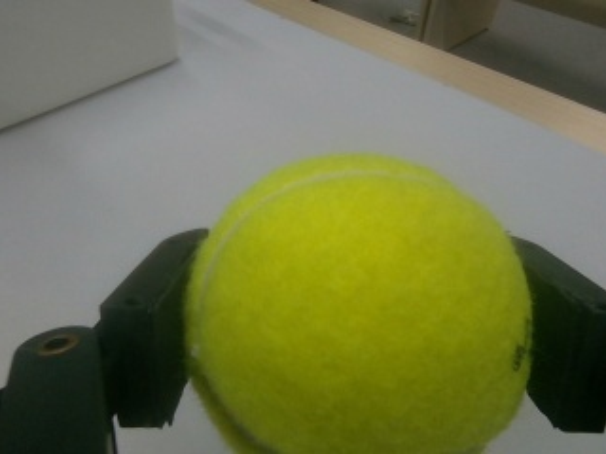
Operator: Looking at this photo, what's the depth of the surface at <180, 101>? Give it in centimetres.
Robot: 33.1 cm.
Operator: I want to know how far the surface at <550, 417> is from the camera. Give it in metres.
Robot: 0.074 m.
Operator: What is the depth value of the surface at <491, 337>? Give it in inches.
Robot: 2.8 in.
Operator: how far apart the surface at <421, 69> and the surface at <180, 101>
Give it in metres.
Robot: 0.247 m.
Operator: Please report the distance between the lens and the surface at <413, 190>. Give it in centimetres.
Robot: 7.5 cm.
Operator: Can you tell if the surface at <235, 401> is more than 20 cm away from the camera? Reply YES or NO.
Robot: NO.
